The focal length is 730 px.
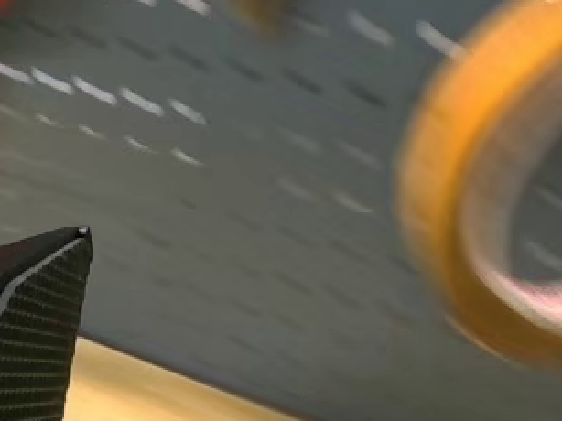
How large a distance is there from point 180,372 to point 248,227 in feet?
0.37

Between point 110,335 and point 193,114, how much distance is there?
0.16m

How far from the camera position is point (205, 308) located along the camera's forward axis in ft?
1.10

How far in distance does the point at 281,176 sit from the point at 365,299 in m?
0.06

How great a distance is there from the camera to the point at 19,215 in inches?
13.48

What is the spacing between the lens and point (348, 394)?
13.10 inches

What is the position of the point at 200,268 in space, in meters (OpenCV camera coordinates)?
(-0.036, 0.025, 0.320)

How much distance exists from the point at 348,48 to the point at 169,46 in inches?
2.62

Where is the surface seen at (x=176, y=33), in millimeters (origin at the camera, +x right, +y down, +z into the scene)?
(-37, -62, 250)

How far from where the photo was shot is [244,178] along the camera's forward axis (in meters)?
0.28

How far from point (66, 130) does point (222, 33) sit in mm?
92

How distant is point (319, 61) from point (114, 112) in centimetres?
9.1

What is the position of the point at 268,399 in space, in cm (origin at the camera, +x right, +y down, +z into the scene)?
(-0.6, 9.2, 35.5)

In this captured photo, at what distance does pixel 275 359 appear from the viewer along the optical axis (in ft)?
1.11

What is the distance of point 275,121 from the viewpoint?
0.845 feet

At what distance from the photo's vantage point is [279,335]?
1.076 feet

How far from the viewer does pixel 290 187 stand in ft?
0.90

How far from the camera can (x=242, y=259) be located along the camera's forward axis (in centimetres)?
30.8
